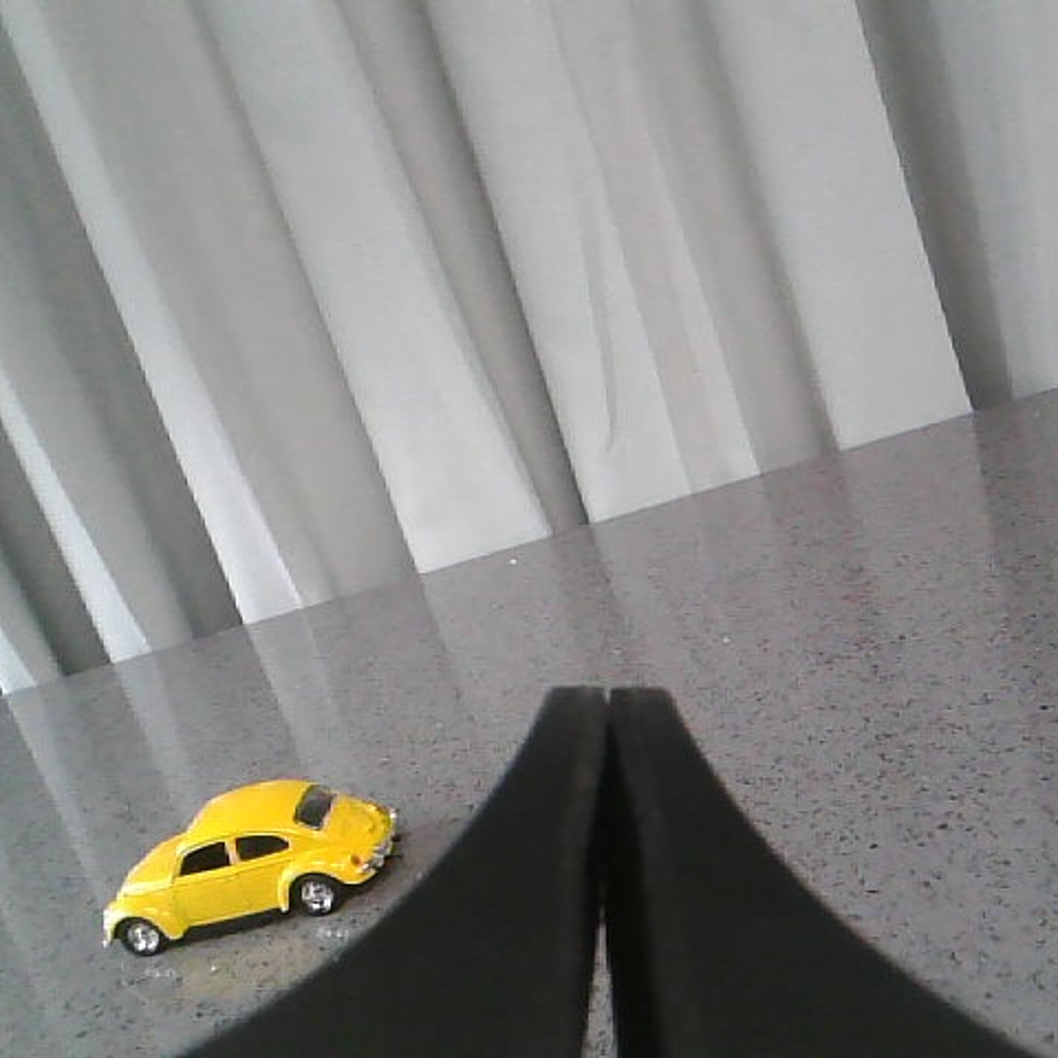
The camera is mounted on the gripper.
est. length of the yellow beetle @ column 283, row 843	4 inches
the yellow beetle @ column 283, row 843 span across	2 inches
